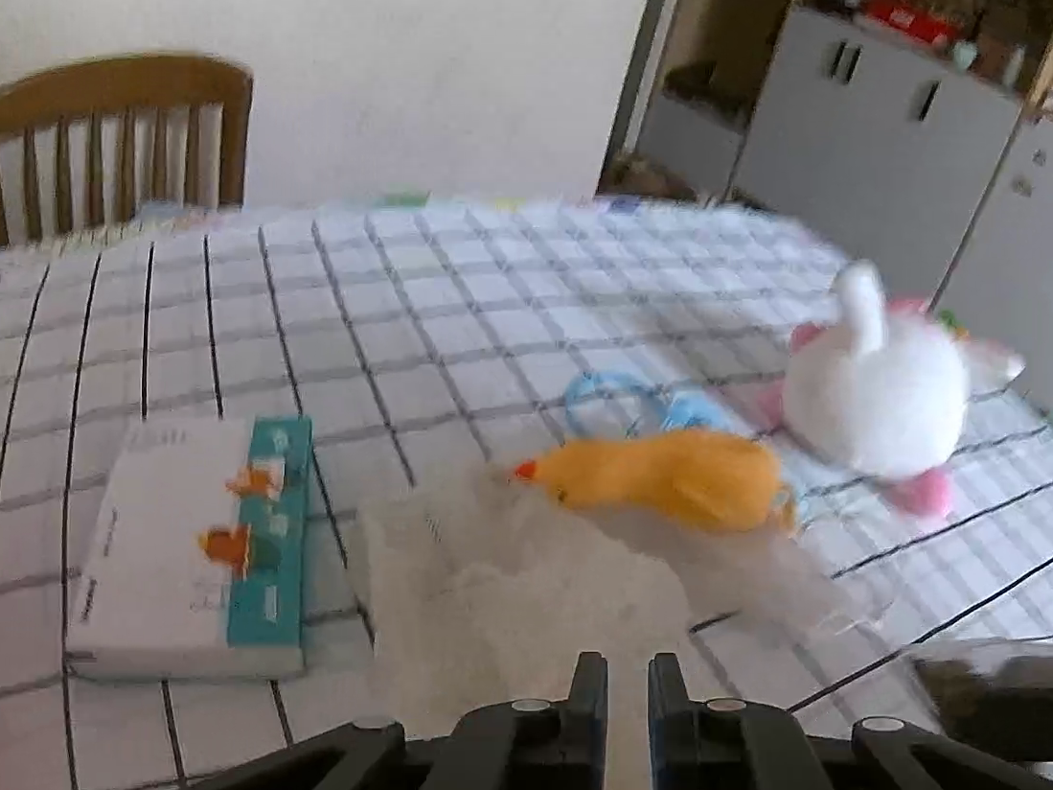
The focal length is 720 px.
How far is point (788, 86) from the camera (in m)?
2.212
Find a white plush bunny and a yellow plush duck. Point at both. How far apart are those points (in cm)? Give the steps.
White plush bunny: pixel (874, 398), depth ≈ 33.3 cm
Yellow plush duck: pixel (663, 484), depth ≈ 28.0 cm
Gap across the image ≈ 11.5 cm
Depth gap = 33.3 - 28.0 = 5.3 cm
Distance = √(gap across the image² + depth gap²) = √(11.5² + 5.3²) = 12.7 cm
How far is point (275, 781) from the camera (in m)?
0.075
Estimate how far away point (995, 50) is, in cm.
171.3
